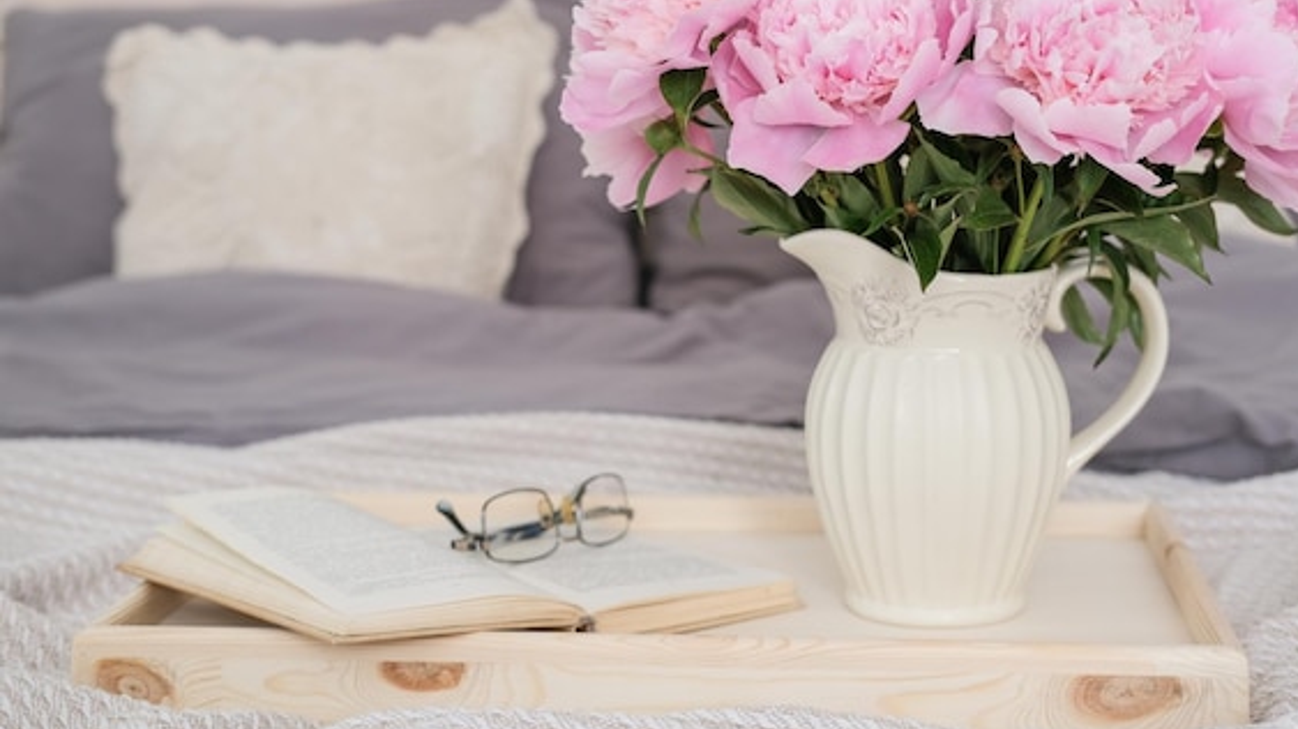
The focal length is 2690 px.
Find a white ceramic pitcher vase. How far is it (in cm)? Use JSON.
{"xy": [948, 427], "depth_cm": 138.3}
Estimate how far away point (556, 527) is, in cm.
153.6
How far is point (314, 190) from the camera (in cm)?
245.6
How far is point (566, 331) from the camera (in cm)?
222.0
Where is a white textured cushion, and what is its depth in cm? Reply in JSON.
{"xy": [333, 151], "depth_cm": 248.3}
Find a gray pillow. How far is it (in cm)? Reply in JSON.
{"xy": [768, 266], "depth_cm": 249.9}
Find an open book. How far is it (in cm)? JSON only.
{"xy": [429, 575], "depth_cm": 136.4}
